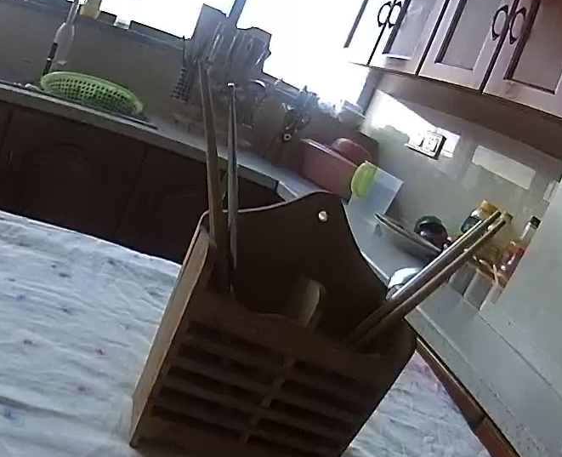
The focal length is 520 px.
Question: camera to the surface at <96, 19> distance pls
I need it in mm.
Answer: 1708 mm or so.

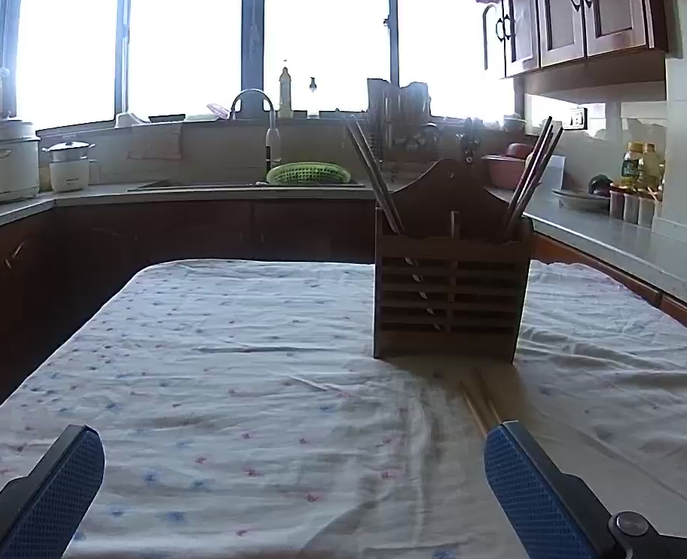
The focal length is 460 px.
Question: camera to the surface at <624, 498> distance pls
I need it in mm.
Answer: 228 mm or so.

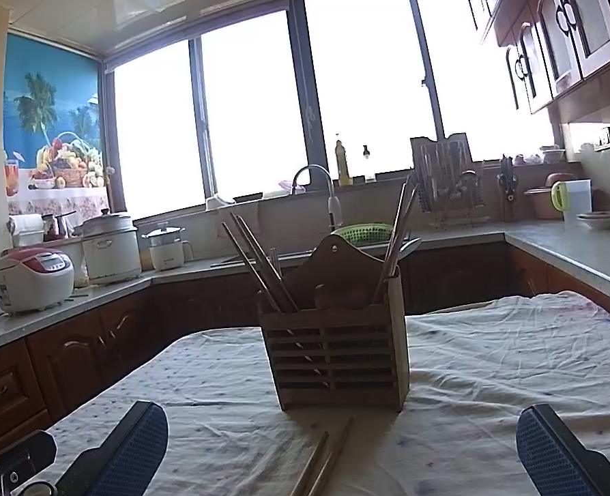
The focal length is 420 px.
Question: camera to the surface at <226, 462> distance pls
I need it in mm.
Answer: 334 mm or so.

